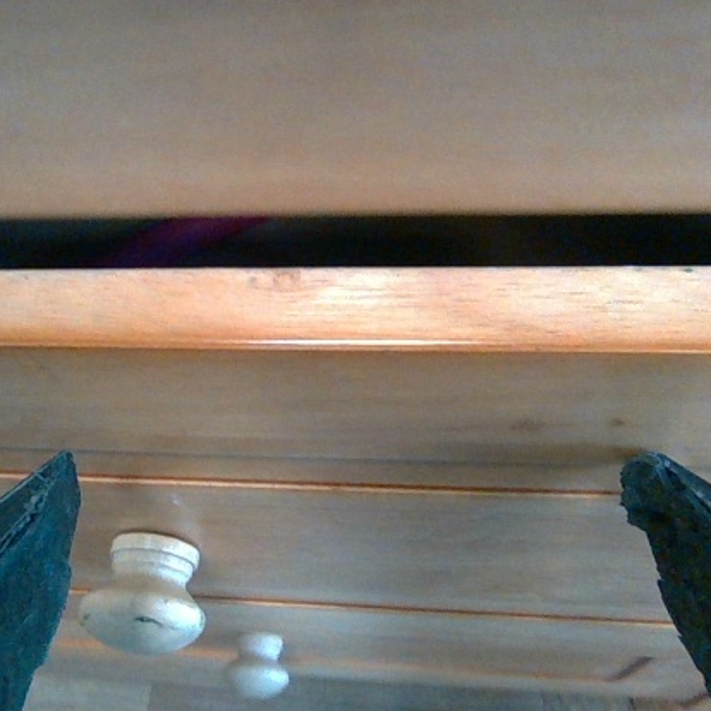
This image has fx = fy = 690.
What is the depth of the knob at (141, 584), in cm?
12.7
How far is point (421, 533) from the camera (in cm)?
11.5
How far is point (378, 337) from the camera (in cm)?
8.1
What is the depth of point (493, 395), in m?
0.086
